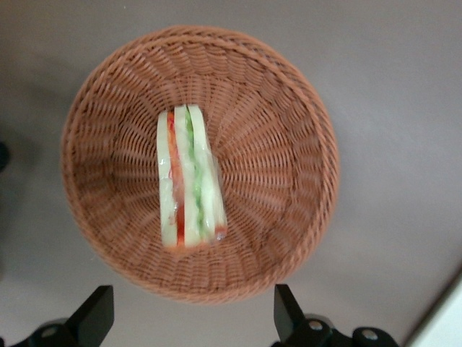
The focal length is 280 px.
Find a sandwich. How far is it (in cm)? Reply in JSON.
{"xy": [190, 181], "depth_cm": 26.1}
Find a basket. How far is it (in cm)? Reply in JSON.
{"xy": [289, 144], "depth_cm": 31.6}
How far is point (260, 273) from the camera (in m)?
0.310
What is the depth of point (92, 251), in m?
0.371
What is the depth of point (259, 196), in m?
0.329
